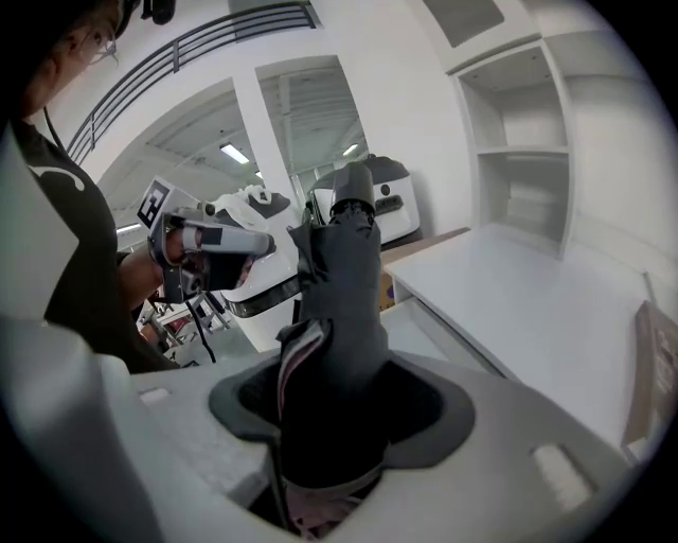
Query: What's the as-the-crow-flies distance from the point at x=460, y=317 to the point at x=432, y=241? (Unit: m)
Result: The actual distance between the point at x=460, y=317 and the point at x=432, y=241 is close to 0.515 metres.
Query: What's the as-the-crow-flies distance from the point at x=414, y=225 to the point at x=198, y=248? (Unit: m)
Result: The actual distance between the point at x=414, y=225 and the point at x=198, y=248 is close to 0.938 metres.
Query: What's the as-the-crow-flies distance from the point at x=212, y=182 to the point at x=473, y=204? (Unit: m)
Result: The actual distance between the point at x=212, y=182 and the point at x=473, y=204 is close to 4.664 metres.
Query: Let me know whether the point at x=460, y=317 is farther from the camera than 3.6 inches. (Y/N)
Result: Y
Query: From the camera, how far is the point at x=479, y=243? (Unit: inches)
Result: Measured from the camera, the point at x=479, y=243 is 14.8 inches away.
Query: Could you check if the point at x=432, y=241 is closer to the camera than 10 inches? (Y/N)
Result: N
